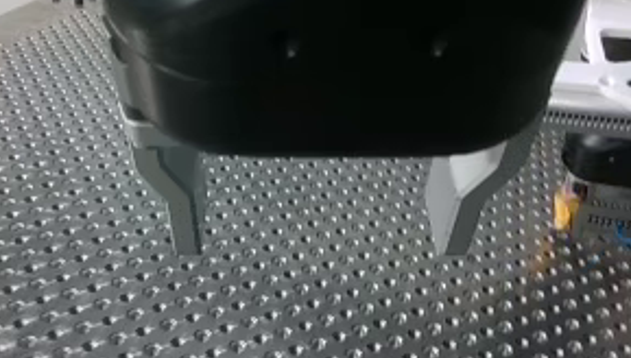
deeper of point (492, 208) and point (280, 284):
point (492, 208)
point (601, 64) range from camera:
342 millimeters
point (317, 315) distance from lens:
380 millimeters
